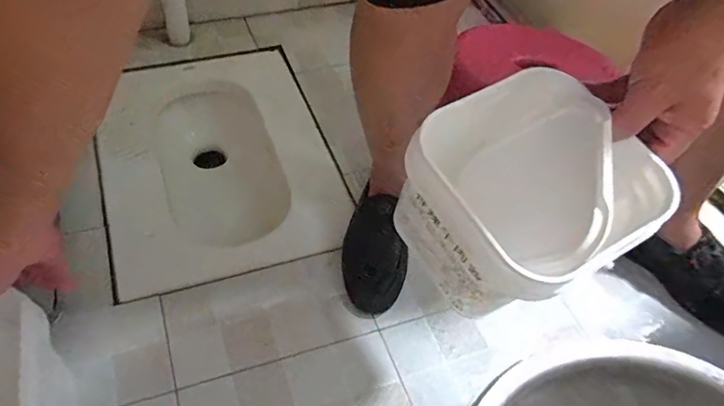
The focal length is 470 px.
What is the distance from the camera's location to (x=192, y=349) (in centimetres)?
63.7

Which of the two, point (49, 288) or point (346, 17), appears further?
point (346, 17)

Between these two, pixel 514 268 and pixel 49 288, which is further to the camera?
pixel 49 288

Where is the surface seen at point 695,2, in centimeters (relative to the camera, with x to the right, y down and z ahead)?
(25.2, -15.3, 40.3)

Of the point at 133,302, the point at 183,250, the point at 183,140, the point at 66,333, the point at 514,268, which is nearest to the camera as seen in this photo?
the point at 514,268

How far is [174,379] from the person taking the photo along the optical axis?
1.992 feet

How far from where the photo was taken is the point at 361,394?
2.127 feet

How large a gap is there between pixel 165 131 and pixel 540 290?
2.745 ft

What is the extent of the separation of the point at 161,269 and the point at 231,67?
0.53 metres

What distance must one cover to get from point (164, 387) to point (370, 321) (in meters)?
0.31

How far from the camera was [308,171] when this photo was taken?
0.90 meters

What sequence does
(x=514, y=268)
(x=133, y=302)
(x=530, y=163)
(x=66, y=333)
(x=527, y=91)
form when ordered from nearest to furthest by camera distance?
1. (x=514, y=268)
2. (x=530, y=163)
3. (x=527, y=91)
4. (x=66, y=333)
5. (x=133, y=302)

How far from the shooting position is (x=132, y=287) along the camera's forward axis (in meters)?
0.68

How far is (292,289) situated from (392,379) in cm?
19.6

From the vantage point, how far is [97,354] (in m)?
0.60

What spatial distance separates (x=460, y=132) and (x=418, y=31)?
12.5 centimetres

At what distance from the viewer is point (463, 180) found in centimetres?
52.6

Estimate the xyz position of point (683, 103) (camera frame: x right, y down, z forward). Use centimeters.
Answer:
(24.7, -7.7, 40.5)

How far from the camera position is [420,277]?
77.1 cm

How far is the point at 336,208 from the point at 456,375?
13.58 inches

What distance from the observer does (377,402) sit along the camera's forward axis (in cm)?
64.5

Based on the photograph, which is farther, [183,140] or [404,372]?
[183,140]

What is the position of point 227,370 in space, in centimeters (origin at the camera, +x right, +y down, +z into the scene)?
(-18.7, 23.3, 62.8)
